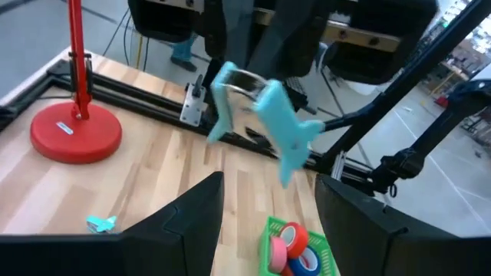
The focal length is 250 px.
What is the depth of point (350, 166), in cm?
88.5
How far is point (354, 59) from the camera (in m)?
0.17
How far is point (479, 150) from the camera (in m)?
4.90
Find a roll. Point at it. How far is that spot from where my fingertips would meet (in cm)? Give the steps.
Where the fingertips would meet: at (270, 184), depth ~ 11.0 cm
Roll: at (294, 234), depth ~ 47.1 cm
Forward = object depth - fingertip depth = 47.1 - 11.0 = 36.1 cm
Right of the fingertips ~ 7.8 cm
Down from the fingertips ~ 15.8 cm
Distance = sqrt(forward**2 + right**2 + down**2) = sqrt(36.1**2 + 7.8**2 + 15.8**2) = 40.2 cm
